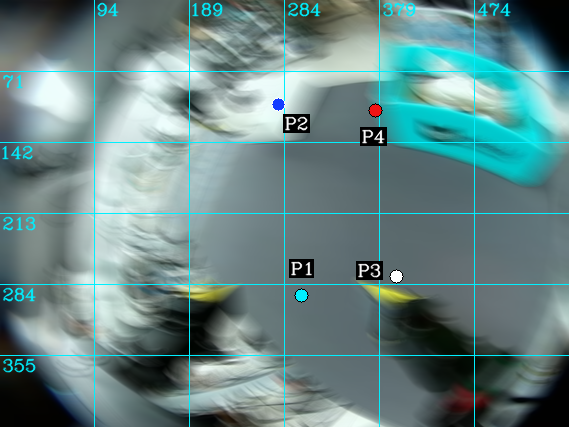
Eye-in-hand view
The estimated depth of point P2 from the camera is 56.7 centimeters.
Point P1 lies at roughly 46.6 centimeters from the camera.
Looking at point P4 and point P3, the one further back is point P4.
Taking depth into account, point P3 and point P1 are 24.8 centimeters apart.
